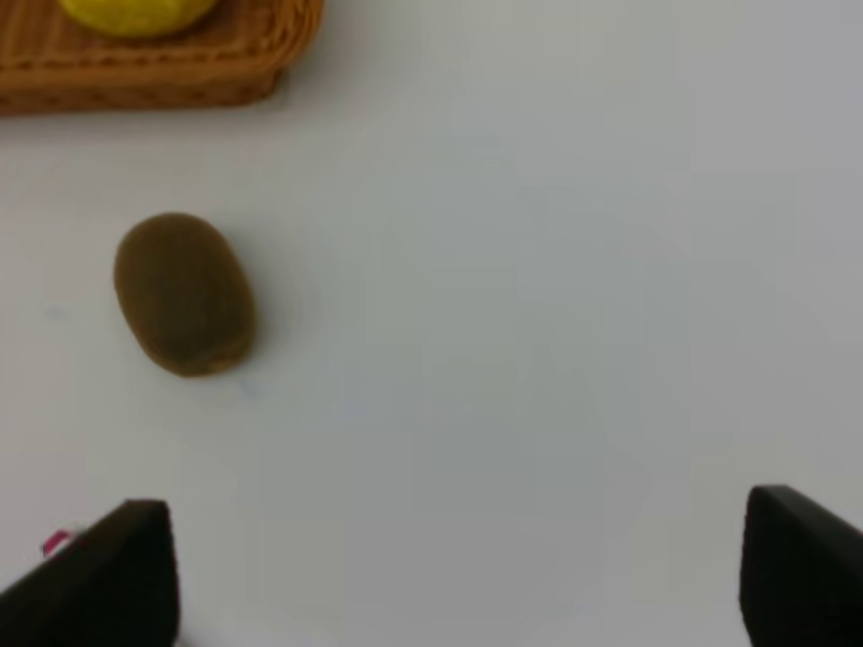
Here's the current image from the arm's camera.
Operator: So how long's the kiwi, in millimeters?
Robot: 76mm, roughly.
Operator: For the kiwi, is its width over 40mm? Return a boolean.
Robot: True
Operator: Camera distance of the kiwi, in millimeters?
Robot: Looks like 344mm.
